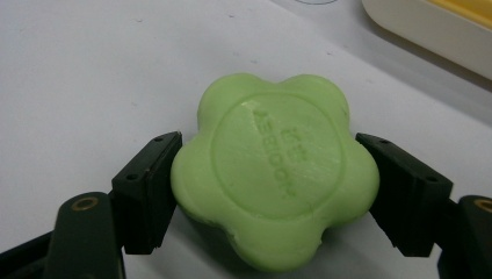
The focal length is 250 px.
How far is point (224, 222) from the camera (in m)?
0.072
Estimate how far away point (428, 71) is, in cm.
12.1
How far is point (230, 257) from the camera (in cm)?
9.7
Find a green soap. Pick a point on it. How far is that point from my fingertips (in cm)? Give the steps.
Where the fingertips would meet: at (265, 154), depth: about 11.2 cm
Green soap: at (275, 174), depth: about 7.1 cm
Forward = object depth - fingertip depth = 7.1 - 11.2 = -4.1 cm
Right of the fingertips: about 0.0 cm
Down from the fingertips: about 0.4 cm
Total distance = sqrt(forward^2 + right^2 + down^2) = sqrt((-4.1)^2 + 0.0^2 + 0.4^2) = 4.1 cm
